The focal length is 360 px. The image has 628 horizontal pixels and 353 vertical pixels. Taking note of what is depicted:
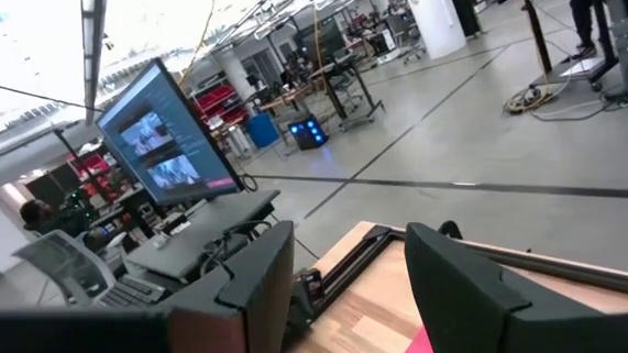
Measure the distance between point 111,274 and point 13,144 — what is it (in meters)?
3.326

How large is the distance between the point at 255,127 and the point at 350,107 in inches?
69.79

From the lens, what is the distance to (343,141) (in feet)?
17.837

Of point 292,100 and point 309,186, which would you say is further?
point 292,100

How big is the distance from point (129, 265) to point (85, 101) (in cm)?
423.4

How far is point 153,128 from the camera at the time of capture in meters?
1.148

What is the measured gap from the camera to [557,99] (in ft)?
11.031

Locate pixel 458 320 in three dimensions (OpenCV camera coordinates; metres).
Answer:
(0.030, 0.030, 0.075)

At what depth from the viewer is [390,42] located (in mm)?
6715

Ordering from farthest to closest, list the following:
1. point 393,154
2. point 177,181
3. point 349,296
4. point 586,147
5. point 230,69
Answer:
point 230,69 → point 393,154 → point 586,147 → point 177,181 → point 349,296

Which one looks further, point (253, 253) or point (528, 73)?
point (528, 73)

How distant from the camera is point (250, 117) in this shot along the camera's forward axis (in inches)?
254.40

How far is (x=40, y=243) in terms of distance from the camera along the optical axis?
2.683 metres

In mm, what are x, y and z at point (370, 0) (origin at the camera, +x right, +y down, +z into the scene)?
(991, -3100, 6292)

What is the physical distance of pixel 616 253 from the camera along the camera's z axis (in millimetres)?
1689

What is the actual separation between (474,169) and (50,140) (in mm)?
5249

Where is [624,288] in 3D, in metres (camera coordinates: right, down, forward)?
(0.478, 0.173, 0.545)

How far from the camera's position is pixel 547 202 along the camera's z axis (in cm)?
221.7

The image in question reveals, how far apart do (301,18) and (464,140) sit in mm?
3663

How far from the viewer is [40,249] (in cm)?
267.8

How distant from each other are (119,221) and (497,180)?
10.697 ft

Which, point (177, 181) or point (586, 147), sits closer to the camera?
point (177, 181)

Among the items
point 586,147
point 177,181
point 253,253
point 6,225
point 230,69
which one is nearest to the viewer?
point 253,253
